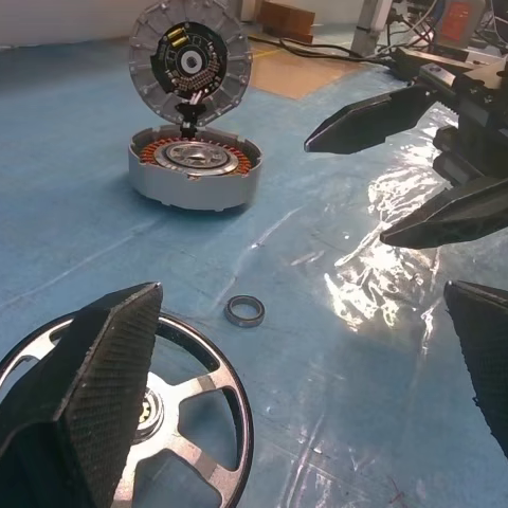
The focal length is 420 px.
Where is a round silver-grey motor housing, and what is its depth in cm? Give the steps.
Pixel: (198, 187)
Endpoints: (129, 162), (260, 174)
Size in pixels = √((260 - 129)² + (174 - 162)²) = 132 px
Real size ≈ 8.6 cm
Depth = focal length · real size / size in pixels = 420 · 8.6 / 132 = 27.4 cm
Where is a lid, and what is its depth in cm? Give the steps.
Pixel: (188, 53)
Endpoints: (129, 62), (251, 62)
Size in pixels = 251 - 129 = 122 px
Real size ≈ 8.7 cm
Depth = focal length · real size / size in pixels = 420 · 8.7 / 122 = 30.0 cm
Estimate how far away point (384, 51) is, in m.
0.91
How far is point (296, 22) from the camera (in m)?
0.96
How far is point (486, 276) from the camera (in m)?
0.27
